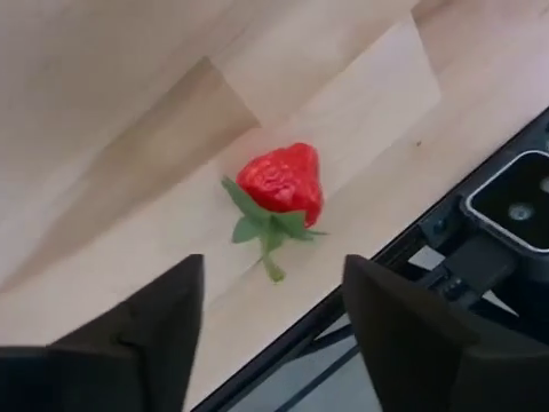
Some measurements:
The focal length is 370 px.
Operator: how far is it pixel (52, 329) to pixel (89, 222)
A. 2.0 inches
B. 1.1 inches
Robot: A. 2.0 inches
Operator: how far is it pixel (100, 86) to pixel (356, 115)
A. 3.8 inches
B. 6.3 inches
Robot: A. 3.8 inches
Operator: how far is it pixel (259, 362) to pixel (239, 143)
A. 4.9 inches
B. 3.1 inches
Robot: A. 4.9 inches
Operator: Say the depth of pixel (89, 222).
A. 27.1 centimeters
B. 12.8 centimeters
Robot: B. 12.8 centimeters
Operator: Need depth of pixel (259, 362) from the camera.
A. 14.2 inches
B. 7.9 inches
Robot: B. 7.9 inches
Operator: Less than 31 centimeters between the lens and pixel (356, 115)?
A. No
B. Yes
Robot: B. Yes
